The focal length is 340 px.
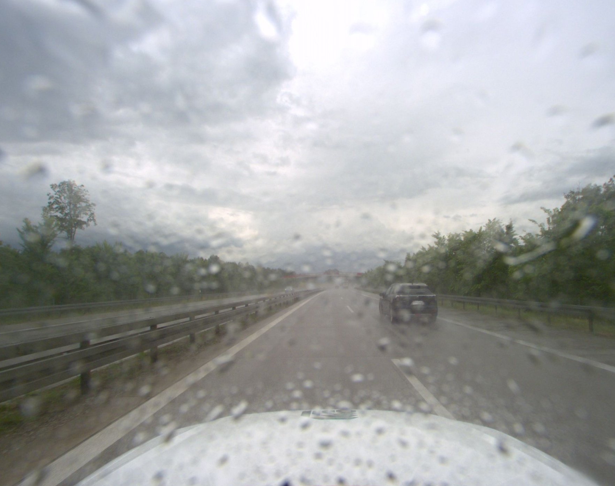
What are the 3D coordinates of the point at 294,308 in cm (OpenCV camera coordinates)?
(-81, 434, 2192)

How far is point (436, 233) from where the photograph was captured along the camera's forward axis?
3208 centimetres

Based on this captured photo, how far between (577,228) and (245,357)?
16.1 m

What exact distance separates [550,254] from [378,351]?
12.9m

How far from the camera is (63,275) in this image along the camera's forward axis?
2509cm

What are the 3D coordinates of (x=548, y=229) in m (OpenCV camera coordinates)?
(11.94, -0.60, 16.25)

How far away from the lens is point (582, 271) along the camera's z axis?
1429 cm

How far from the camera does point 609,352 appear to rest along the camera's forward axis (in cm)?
661

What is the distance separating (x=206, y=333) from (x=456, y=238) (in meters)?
27.0

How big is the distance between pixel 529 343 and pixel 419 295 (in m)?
3.58

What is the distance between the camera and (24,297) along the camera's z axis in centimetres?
2276

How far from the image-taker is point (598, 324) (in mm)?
11183

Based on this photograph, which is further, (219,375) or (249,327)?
(249,327)

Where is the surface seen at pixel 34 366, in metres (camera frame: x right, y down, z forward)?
(-3.08, 1.40, 3.84)

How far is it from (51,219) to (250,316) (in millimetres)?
16811

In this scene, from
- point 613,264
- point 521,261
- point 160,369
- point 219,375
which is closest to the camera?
point 219,375

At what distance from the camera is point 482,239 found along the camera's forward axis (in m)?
21.9

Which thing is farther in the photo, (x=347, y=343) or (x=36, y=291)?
(x=36, y=291)

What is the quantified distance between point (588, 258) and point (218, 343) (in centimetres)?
1608

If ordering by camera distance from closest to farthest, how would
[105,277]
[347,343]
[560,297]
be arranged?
[347,343] < [560,297] < [105,277]

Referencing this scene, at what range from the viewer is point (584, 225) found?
14.7m

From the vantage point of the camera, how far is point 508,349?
7086mm

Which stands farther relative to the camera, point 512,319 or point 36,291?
point 36,291
